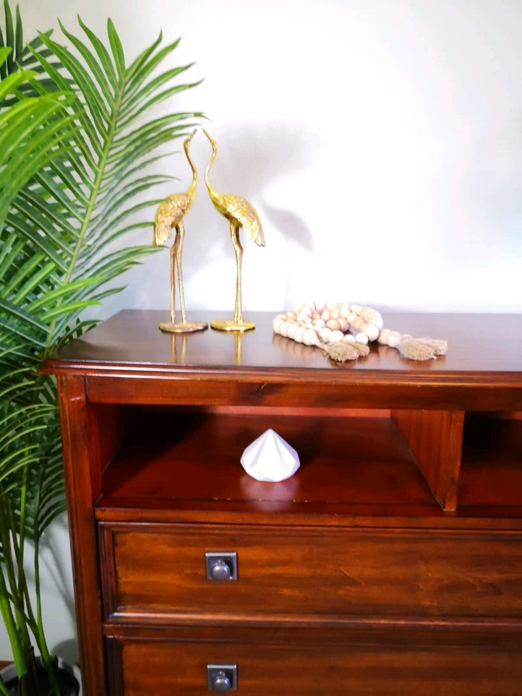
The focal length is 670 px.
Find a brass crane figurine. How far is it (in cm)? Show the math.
Location: (162, 234)
Opposite edges: (176, 332), (194, 130)
Apparent span = sqrt((194 - 176)^2 + (332 - 130)^2) = 203 px
Physical span: about 33.2 cm
Depth = focal length * physical span / apparent span = 670 * 33.2 / 203 = 109.6 cm
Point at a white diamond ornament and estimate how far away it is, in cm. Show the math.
Location: (270, 458)
Opposite edges: (242, 455), (299, 461)
Apparent span = sqrt((299 - 242)^2 + (461 - 455)^2) = 57 px
Physical span: about 9.3 cm
Depth = focal length * physical span / apparent span = 670 * 9.3 / 57 = 109.3 cm
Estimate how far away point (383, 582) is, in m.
1.057
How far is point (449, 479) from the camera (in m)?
1.023
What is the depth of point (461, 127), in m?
1.336
